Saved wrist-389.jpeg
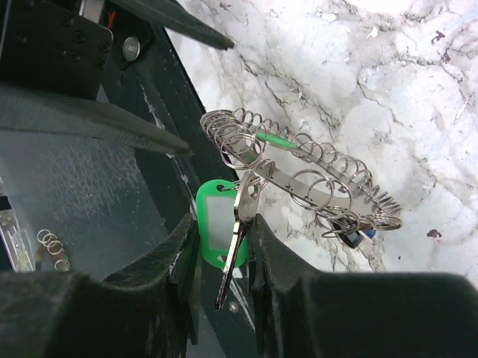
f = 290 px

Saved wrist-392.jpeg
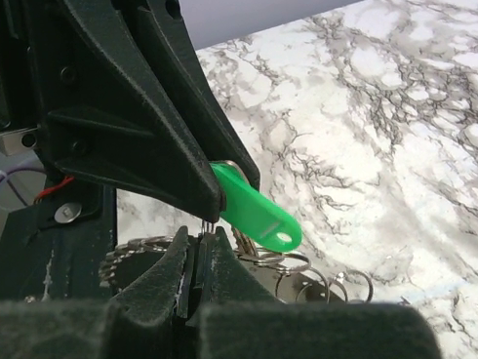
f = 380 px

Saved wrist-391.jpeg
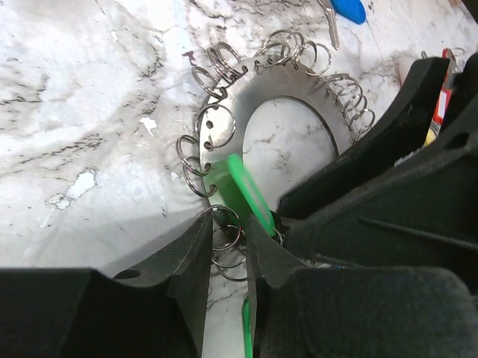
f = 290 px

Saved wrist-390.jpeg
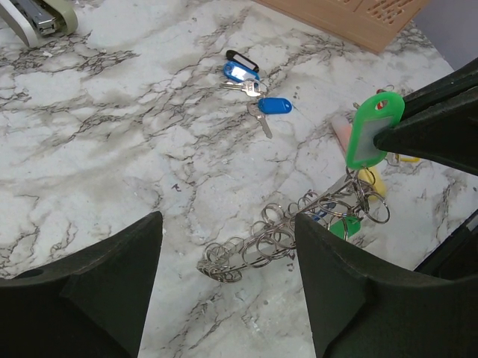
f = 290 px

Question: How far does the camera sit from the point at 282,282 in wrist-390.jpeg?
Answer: ~289 mm.

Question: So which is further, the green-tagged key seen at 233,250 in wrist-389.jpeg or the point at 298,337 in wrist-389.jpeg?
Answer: The green-tagged key seen at 233,250 in wrist-389.jpeg.

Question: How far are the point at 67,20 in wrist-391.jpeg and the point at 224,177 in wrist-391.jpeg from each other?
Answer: ~101 mm.

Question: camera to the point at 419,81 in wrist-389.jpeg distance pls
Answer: ~227 mm.

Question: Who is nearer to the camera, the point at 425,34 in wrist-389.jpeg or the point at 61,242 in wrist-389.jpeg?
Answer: The point at 425,34 in wrist-389.jpeg.

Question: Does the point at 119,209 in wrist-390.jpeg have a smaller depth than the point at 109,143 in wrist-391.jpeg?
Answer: No.

